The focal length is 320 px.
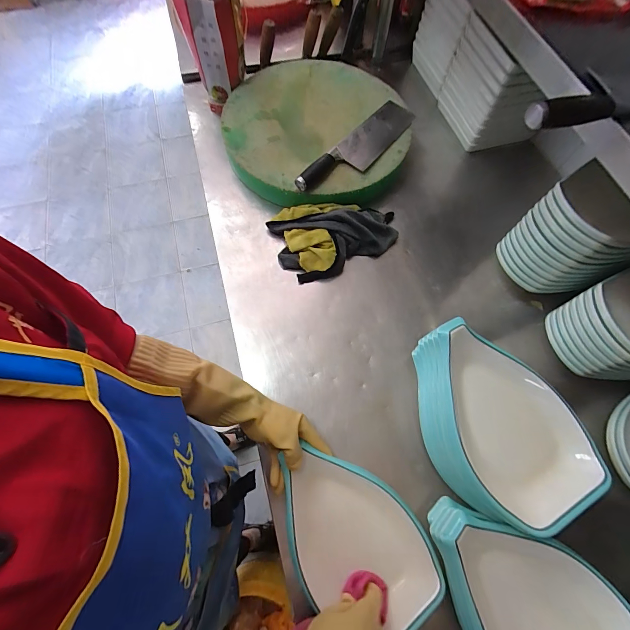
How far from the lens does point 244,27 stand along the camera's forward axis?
0.62m

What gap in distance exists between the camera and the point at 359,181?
2.107ft

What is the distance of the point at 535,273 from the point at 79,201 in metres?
1.96

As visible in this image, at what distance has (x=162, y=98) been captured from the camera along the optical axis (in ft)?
6.18

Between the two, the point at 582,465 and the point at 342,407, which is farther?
the point at 342,407

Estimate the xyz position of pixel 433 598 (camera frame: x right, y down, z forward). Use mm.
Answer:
(149, 357, 400)

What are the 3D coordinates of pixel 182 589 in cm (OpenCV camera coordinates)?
(-9.7, 20.1, 23.3)

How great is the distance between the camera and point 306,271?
614 mm

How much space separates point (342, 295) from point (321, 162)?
0.27 meters

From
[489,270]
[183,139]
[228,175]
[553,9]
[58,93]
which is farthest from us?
[58,93]

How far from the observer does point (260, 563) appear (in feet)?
3.27

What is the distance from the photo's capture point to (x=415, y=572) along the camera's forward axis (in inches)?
16.57

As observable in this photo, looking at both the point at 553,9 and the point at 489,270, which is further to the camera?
the point at 489,270

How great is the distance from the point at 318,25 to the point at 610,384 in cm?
101.4

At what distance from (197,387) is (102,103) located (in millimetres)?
2183

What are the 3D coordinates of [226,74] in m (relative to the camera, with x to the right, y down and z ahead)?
(-0.189, -0.513, 0.676)

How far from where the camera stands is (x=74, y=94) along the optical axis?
73.01 inches

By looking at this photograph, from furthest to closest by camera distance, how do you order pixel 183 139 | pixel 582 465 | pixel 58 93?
pixel 58 93 → pixel 183 139 → pixel 582 465

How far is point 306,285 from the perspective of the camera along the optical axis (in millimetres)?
611

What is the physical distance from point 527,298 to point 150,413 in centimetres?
65.4

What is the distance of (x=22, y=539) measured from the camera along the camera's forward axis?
13.3 cm

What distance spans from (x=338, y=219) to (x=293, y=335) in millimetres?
241

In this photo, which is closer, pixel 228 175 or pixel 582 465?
pixel 582 465
